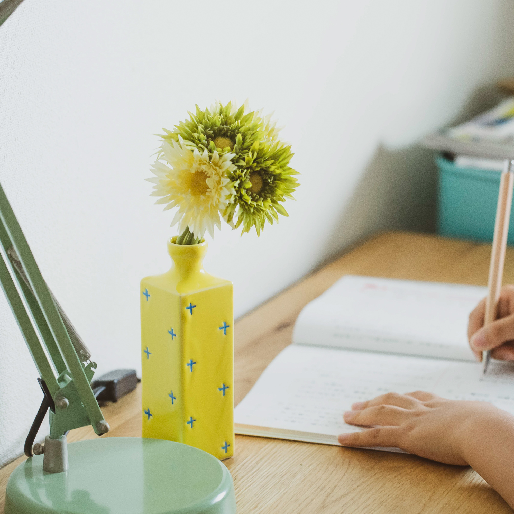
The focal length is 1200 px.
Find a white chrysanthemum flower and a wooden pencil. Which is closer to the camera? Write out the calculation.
White chrysanthemum flower: at (193, 186), depth ≈ 78.1 cm
Wooden pencil: at (498, 250), depth ≈ 100.6 cm
Comparison: 78.1 < 100.6
Closer to the camera: white chrysanthemum flower
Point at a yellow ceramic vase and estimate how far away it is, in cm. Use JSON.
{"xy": [188, 354], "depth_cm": 82.3}
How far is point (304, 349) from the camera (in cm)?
108.1
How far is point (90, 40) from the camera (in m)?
0.91
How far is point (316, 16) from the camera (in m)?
1.24
